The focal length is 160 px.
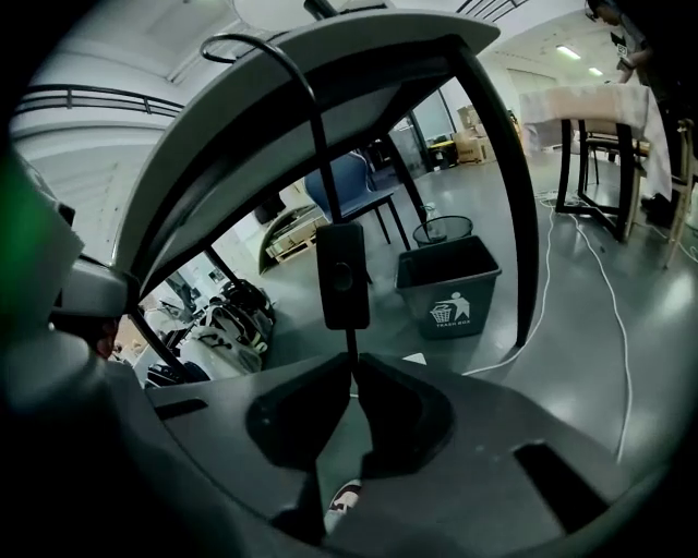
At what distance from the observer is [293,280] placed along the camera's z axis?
1619 mm

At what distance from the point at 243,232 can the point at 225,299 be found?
2.573 m

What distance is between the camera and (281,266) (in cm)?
227.1

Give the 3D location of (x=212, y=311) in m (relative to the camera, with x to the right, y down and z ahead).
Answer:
(-0.726, 0.190, 0.682)

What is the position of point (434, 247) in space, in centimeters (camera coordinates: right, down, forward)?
(25.3, -8.2, 48.0)

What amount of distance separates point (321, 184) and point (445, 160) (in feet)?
10.290

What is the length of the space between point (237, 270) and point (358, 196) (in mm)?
3325

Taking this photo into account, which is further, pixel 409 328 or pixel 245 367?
pixel 245 367

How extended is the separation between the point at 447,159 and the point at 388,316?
3.598 metres

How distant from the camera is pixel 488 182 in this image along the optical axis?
1.422 m

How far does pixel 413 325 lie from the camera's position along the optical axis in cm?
61.8

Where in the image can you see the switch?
(341, 275)

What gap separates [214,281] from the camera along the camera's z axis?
3.216m

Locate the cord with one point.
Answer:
(349,343)

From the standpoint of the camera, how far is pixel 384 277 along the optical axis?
959 millimetres

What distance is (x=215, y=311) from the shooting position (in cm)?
70.2

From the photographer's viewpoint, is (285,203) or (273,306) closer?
(273,306)

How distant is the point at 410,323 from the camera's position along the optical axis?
635mm

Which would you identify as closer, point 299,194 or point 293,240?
point 293,240
